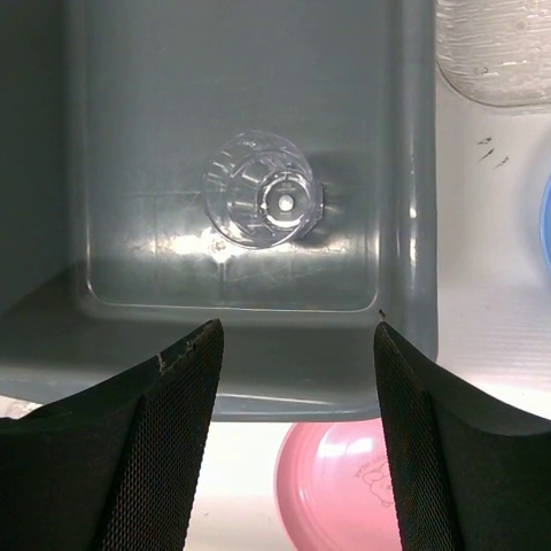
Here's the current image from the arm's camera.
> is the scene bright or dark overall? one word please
bright
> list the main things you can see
grey bin, clear cup, pink round item, clear textured item, blue edge, gripper fingers
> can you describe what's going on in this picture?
a gripper with two dark, textured fingers is held over a grey plastic bin with a clear cup inside. the bin sits on a white surface, with a pink round item below it and parts of a clear item and a blue item off to the right.
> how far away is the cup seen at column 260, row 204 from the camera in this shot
16.0 inches
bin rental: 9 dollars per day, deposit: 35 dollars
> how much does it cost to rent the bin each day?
9 dollars
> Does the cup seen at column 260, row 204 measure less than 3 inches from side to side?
no
